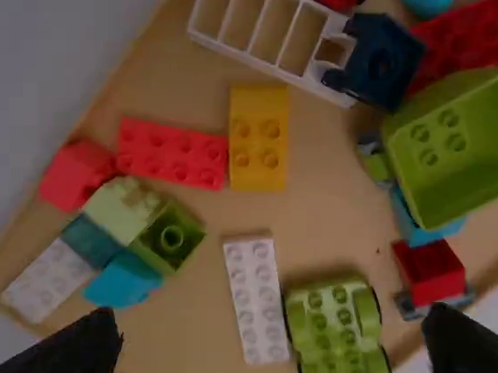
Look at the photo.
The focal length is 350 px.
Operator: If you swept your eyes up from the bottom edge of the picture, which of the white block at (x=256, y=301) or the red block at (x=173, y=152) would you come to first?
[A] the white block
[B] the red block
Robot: [A]
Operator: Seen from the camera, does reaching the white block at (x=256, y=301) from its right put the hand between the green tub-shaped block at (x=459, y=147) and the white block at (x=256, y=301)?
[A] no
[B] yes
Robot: [B]
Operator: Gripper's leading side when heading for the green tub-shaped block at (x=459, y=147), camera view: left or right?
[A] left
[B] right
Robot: [B]
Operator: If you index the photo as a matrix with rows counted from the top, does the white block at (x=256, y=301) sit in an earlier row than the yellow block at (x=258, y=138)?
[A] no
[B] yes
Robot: [A]
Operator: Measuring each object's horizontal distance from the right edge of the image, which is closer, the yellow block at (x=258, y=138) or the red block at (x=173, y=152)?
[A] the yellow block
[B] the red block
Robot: [A]
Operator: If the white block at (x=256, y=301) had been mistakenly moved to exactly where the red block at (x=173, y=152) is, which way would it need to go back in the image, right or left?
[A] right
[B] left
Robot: [A]
